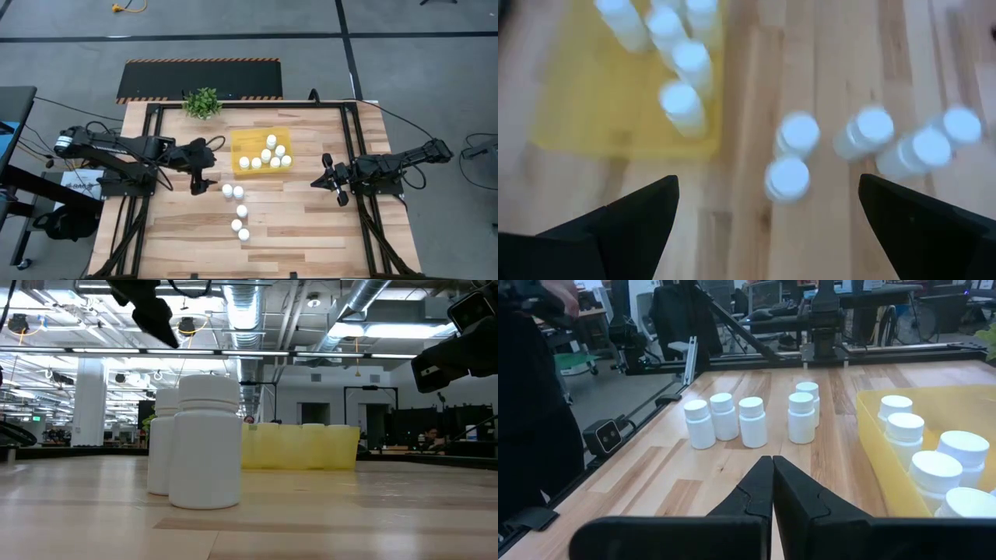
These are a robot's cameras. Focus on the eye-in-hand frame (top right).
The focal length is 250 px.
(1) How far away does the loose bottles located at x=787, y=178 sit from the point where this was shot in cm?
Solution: approximately 22.6 centimetres
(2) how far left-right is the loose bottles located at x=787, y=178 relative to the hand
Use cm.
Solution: right: 2.4 centimetres
